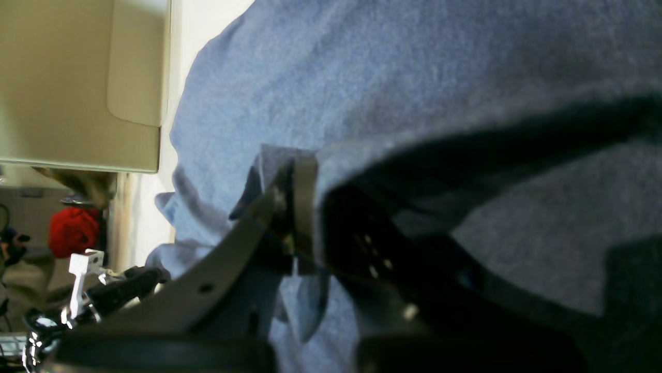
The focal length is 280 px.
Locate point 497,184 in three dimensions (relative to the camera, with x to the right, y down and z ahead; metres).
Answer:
(0.063, -0.001, 0.107)

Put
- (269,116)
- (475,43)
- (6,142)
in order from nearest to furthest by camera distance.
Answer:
(475,43), (269,116), (6,142)

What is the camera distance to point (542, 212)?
0.10m

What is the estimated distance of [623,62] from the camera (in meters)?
0.09

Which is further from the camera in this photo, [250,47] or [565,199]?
[250,47]

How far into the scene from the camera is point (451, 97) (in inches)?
4.66

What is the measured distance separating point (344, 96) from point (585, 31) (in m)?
0.11

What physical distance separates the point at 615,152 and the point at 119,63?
0.72m

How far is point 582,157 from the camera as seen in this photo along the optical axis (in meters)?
0.09

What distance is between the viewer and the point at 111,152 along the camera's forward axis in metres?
0.55

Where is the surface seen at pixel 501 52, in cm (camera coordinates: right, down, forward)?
(6.6, -5.2, 10.9)

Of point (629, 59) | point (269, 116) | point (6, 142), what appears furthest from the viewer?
point (6, 142)

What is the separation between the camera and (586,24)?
9.6 cm

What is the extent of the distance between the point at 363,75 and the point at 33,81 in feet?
2.04

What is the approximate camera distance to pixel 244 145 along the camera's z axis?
0.900 ft

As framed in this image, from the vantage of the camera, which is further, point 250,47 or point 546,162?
point 250,47

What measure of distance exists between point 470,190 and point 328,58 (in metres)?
0.13

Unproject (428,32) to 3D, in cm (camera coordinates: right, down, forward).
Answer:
(4.8, -7.5, 13.8)

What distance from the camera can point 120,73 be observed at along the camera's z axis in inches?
21.77

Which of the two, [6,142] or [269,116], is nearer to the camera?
[269,116]

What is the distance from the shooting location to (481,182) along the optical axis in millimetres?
110

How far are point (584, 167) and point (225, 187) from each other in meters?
0.28
